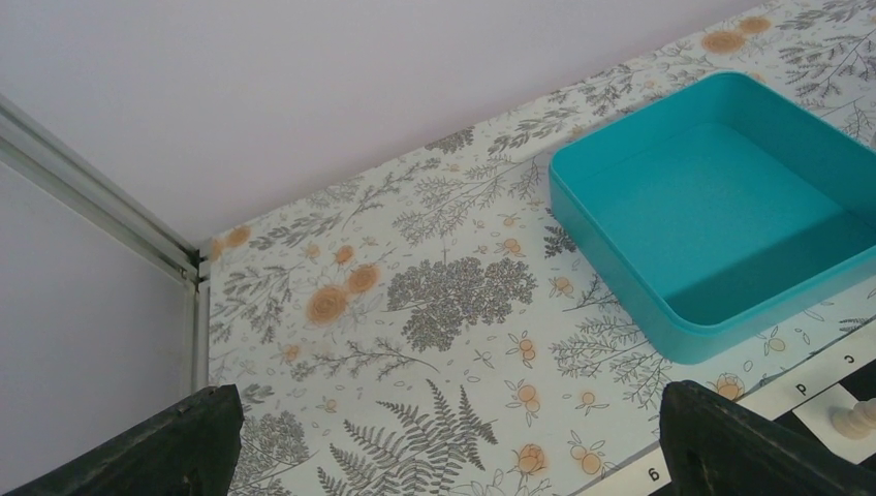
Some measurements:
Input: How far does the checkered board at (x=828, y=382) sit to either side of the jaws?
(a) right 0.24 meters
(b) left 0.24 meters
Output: a
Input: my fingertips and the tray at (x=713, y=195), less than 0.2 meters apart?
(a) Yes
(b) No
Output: b
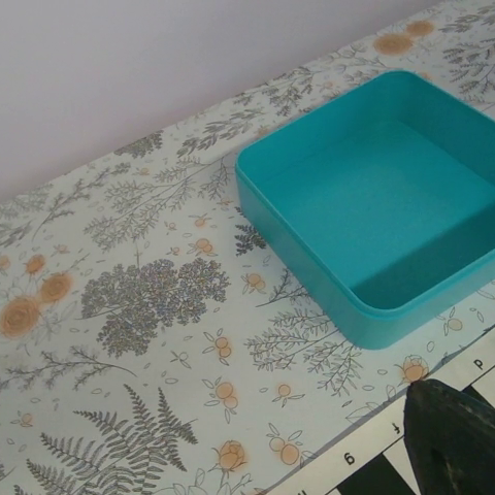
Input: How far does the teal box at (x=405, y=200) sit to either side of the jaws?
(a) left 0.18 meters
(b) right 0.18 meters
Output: b
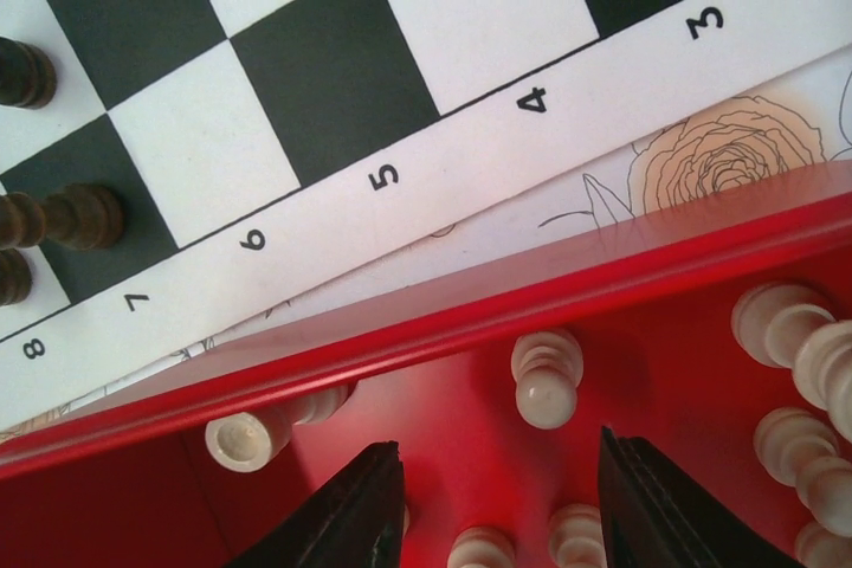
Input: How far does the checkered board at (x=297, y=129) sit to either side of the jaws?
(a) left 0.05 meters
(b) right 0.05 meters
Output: a
